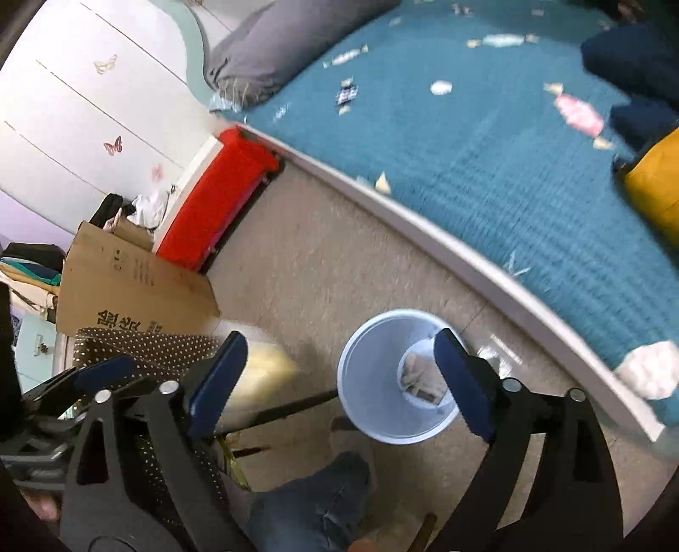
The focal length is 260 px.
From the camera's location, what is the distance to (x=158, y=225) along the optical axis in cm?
118.0

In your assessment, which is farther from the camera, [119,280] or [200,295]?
[200,295]

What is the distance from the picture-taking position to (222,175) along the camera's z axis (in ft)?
3.80

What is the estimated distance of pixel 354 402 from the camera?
1.505 ft

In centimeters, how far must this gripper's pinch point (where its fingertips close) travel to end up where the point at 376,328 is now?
38.3

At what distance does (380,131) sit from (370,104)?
10.8 centimetres

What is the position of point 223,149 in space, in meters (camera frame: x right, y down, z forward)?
(-0.574, -0.549, 1.100)

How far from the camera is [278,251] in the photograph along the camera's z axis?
3.670 ft

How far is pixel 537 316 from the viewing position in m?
0.22

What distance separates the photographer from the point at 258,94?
77.3 centimetres

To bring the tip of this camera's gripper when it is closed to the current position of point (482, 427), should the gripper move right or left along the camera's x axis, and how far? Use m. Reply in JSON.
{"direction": "right", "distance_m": 0.043}

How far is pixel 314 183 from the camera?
1155 mm

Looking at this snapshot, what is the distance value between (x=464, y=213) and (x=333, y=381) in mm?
664

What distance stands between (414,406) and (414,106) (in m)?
0.68

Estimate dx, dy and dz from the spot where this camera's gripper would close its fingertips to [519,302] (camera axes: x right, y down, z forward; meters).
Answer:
(0.196, 0.008, 0.109)

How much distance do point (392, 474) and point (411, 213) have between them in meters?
0.70

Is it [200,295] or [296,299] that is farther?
[200,295]

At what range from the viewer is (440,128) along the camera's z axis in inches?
13.47

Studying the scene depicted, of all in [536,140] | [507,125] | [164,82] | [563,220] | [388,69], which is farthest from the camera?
[164,82]

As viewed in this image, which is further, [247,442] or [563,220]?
[247,442]

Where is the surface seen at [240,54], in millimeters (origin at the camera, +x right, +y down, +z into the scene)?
(-370, -760, 682)

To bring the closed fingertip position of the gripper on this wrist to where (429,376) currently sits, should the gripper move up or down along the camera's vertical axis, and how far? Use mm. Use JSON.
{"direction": "down", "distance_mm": 255}

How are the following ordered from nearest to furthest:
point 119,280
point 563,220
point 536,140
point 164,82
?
point 563,220, point 536,140, point 119,280, point 164,82

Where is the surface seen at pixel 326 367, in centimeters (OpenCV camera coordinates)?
(-4.7, 33.9, 79.0)

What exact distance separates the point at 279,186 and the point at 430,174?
1119 millimetres

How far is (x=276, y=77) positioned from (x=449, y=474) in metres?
1.35

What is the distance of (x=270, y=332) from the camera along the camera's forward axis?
974 millimetres
